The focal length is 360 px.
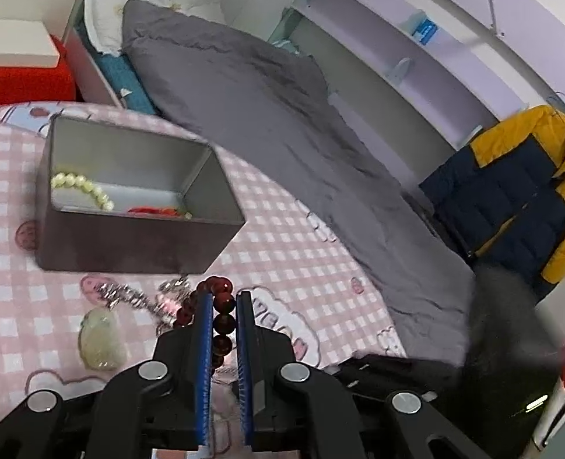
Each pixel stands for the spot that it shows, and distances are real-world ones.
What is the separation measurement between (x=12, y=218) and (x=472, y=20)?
1823mm

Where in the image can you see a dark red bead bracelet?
(220, 286)

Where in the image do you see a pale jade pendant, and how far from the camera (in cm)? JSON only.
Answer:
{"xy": [104, 339], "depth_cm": 20.6}

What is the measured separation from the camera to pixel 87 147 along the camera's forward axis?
0.246 m

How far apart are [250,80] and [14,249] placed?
1191 mm

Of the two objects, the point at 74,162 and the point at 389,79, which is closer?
the point at 74,162

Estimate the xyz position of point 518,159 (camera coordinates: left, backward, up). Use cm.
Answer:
(-89.3, -112.0, 24.0)

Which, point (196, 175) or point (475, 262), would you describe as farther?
point (475, 262)

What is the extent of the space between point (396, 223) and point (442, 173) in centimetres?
34.7

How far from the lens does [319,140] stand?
1.231 m

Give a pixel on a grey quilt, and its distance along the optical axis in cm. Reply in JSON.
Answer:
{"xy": [280, 110], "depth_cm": 122.1}

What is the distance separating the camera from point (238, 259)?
335mm

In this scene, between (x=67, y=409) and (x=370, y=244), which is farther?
(x=370, y=244)

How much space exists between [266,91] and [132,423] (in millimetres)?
1328

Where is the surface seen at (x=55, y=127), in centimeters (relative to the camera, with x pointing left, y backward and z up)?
(16.2, -21.6, 7.4)

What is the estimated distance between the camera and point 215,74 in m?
1.113

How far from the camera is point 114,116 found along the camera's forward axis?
349 millimetres

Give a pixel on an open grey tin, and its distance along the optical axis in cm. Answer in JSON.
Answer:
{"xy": [140, 250], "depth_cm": 23.1}

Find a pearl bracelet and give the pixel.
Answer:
(82,187)

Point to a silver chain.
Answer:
(129, 296)

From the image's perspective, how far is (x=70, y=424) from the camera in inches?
2.30

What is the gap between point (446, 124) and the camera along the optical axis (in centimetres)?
144.1

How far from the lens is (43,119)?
0.281 m
